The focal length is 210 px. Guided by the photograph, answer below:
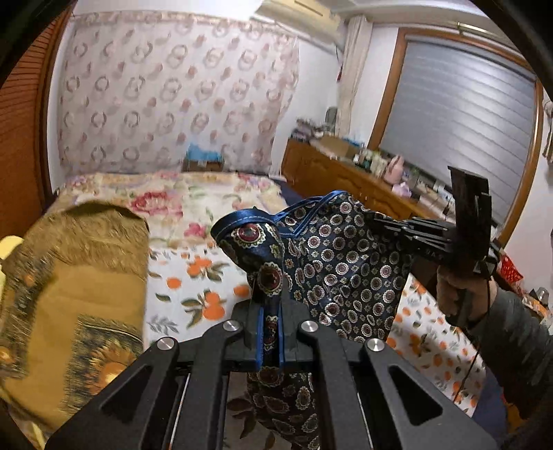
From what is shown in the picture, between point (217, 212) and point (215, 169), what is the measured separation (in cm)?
90.8

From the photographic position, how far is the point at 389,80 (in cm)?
143.1

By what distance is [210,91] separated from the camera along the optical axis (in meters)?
1.56

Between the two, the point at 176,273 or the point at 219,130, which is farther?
the point at 219,130

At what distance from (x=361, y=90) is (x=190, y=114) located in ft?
5.73

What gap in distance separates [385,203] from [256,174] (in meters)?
1.33

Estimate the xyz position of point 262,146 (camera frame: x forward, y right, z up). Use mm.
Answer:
(2107, -90, 905)

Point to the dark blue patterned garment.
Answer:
[346,273]

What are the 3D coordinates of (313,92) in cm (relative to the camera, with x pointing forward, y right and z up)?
(197.3, 47.0, 155.9)

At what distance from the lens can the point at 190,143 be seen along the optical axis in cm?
175.7

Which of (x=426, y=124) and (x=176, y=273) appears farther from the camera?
(x=426, y=124)

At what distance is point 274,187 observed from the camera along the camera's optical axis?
1424 millimetres

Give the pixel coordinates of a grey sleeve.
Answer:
[515,346]

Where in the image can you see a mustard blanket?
(69,294)

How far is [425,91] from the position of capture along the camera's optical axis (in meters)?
1.18

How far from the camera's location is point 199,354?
0.06 meters

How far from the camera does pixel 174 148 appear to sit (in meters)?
1.71

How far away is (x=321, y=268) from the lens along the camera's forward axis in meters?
0.16

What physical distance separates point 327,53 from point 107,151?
248.1 centimetres

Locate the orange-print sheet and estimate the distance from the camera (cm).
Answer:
(194, 287), 26.8 cm

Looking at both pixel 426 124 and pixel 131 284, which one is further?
pixel 426 124
